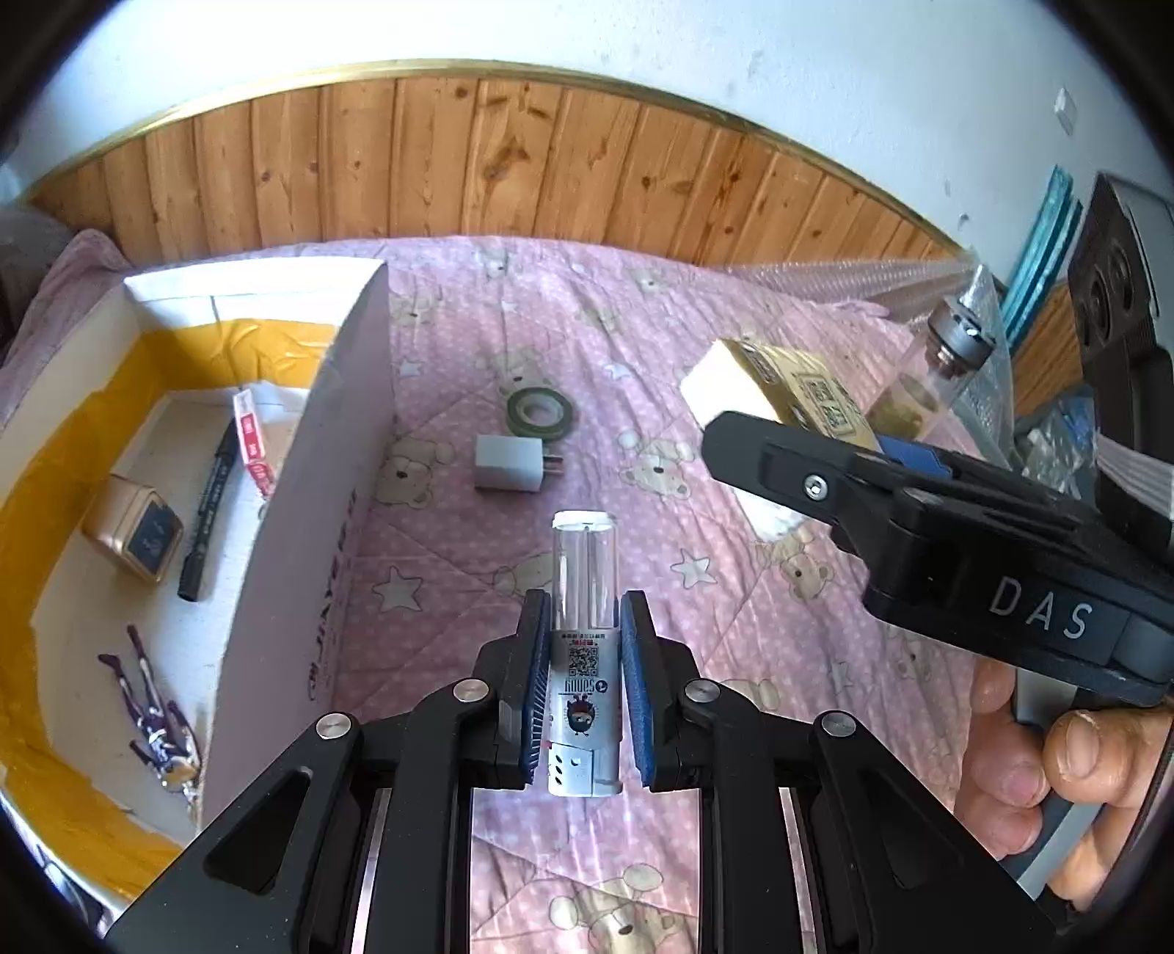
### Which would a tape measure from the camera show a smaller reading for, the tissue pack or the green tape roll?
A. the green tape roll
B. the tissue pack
B. the tissue pack

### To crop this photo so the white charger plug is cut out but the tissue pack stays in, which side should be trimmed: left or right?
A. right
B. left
B. left

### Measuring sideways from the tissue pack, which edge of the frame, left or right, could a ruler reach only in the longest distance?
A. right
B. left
B. left

